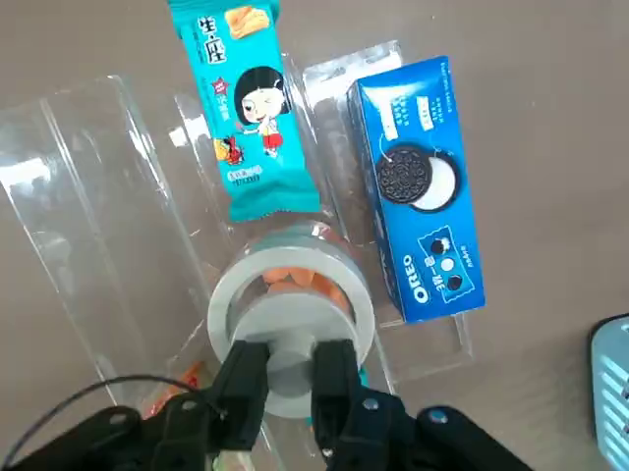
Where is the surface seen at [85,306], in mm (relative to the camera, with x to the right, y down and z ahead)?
(-218, 63, 356)

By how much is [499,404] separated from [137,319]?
1.242 ft

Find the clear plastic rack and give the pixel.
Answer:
(88, 195)

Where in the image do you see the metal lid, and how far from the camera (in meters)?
(290, 338), 0.150 meters

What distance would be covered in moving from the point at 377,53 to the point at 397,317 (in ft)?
0.780

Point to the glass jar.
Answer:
(290,286)

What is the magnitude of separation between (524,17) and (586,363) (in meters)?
0.340

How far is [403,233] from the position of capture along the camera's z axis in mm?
262

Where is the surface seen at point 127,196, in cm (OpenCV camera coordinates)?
(-16.8, -3.8, 33.4)

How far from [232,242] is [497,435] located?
0.348 m

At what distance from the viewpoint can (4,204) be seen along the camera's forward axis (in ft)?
1.087

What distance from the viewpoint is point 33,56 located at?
305 mm

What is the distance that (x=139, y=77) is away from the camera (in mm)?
311

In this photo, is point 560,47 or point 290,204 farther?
point 560,47

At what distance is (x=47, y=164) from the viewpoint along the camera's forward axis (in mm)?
325

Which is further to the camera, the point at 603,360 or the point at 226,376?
the point at 603,360

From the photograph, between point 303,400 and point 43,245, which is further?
point 43,245

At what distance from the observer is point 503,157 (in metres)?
0.338

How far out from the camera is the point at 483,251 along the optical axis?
1.173 ft

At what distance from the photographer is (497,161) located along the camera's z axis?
13.33 inches
